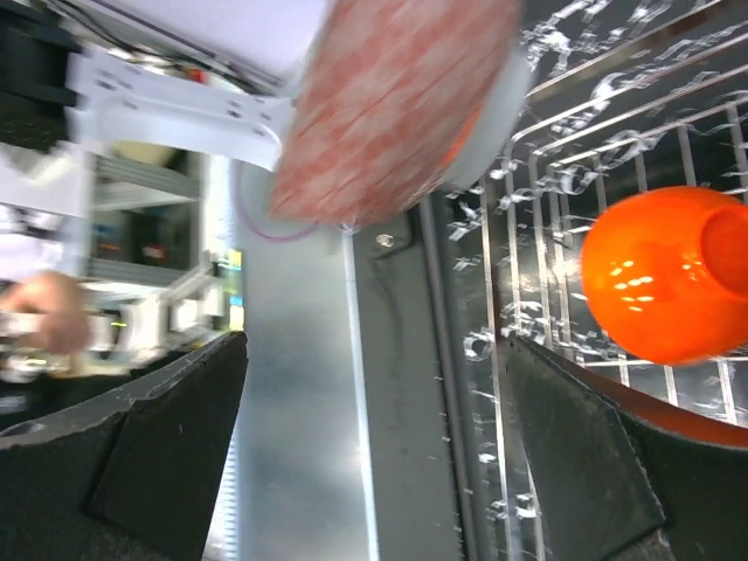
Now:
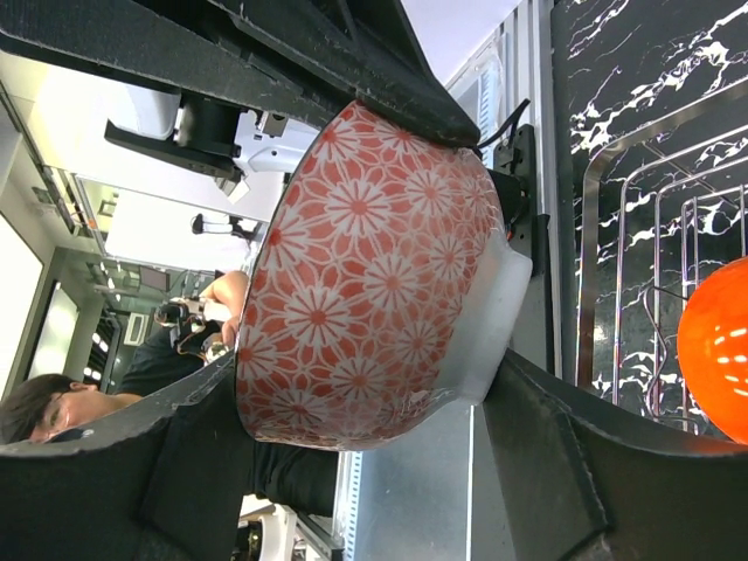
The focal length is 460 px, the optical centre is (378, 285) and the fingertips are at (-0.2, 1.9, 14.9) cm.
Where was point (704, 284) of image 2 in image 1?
[594, 227]
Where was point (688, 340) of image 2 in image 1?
[587, 276]
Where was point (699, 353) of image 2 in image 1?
[595, 287]
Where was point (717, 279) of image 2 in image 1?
[605, 221]
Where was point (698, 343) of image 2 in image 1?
[592, 279]
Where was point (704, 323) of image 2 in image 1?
[600, 258]
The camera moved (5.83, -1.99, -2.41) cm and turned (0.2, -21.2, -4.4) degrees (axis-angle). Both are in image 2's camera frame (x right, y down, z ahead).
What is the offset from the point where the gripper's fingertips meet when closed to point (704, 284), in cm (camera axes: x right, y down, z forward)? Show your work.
Match in image 1: (594, 227)
Lens distortion: small
Corrected for the turn = (594, 227) rotated by (-0.2, 21.2, 4.4) degrees = (866, 241)
Shift in x = 866 - 704 = 162 px
Pixels from centre = 866 - 378 = 488 px
Depth = (focal length * move right - pixels from centre * move ahead) / shift = (460 * 5.83 - 488 * (-2.41)) / 162 = (2681.8 - (-1176.08)) / 162 = 3857.88 / 162 = 23.8 cm
Right of the camera ~ 17.1 cm
Down from the camera ~ 0.0 cm
Offset = (right, down, depth) - fingertips = (17.1, 0.0, 23.8) - (-0.2, 1.9, 14.9) = (17.3, -1.9, 8.9) cm
If I closed now, would that point be between the fingertips? no
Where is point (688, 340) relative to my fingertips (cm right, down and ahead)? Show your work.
Match in image 1: (587, 276)
Lens distortion: small
Corrected for the turn = (587, 276) rotated by (-0.2, 21.2, 4.4) degrees = (848, 304)
Shift in x = 848 - 688 = 160 px
Pixels from centre = 848 - 378 = 470 px
Depth = (focal length * move right - pixels from centre * move ahead) / shift = (460 * 5.83 - 470 * (-2.41)) / 160 = (2681.8 - (-1132.7)) / 160 = 3814.5 / 160 = 23.8 cm
Right of the camera ~ 16.3 cm
Down from the camera ~ 2.9 cm
Offset = (right, down, depth) - fingertips = (16.3, 2.9, 23.8) - (-0.2, 1.9, 14.9) = (16.5, 1.0, 8.9) cm
If I closed now, would that point be between the fingertips? no
